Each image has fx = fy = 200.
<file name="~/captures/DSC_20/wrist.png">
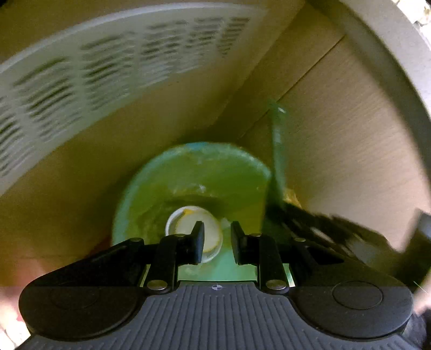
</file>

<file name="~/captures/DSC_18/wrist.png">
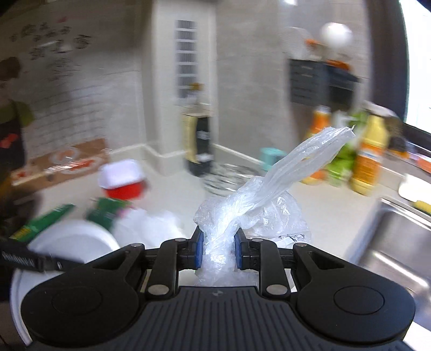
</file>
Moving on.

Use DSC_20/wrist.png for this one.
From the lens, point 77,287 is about 0.049 metres away.
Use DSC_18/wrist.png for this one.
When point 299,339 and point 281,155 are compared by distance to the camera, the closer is point 299,339.
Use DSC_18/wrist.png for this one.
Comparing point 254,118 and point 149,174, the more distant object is point 149,174.
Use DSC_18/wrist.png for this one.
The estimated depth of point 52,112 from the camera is 0.475 metres.
